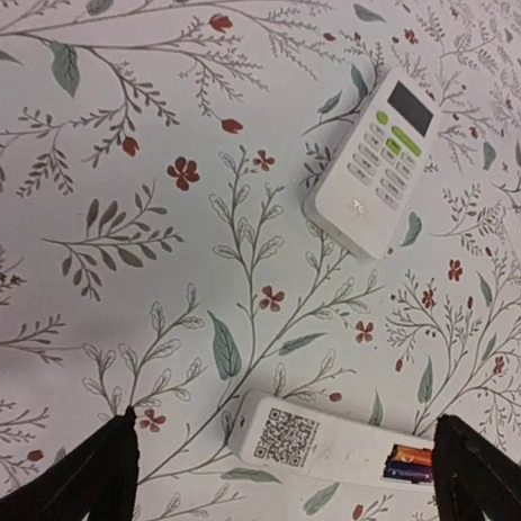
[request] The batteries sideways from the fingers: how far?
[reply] 76 mm right
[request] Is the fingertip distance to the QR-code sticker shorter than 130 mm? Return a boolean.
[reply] true
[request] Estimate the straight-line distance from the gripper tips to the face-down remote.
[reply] 112 mm
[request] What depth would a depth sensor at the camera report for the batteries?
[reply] 199 mm
